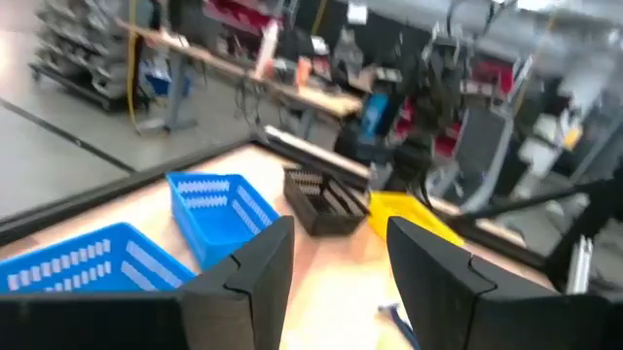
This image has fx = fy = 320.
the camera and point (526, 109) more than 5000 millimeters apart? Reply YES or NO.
NO
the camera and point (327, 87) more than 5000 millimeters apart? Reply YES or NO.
NO
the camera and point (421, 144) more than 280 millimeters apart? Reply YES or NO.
YES
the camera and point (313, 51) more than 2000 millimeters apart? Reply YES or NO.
YES
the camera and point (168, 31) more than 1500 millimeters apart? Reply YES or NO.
YES
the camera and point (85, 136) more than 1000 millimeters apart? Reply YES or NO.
YES
